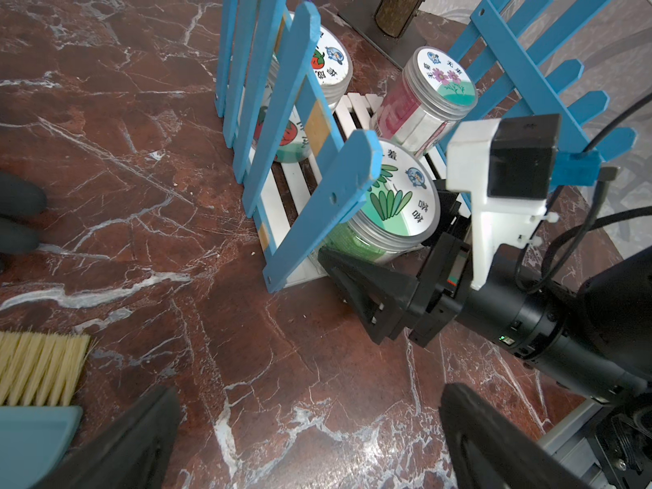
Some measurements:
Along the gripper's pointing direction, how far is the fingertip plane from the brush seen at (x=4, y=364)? 51 mm
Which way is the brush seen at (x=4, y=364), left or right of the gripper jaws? left
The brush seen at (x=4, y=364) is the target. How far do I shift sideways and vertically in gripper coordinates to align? left: 179 mm and down: 44 mm
